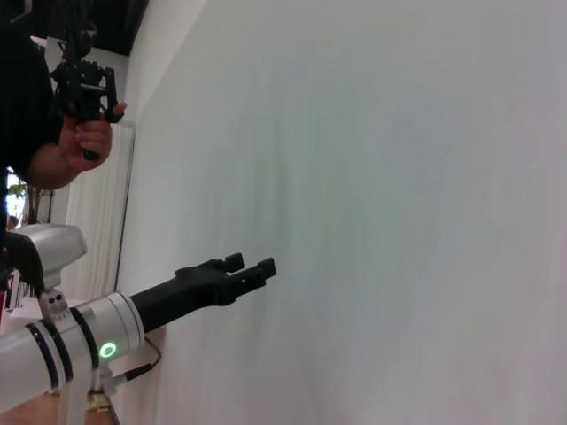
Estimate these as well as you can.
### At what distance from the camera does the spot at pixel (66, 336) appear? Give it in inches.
11.7 inches.

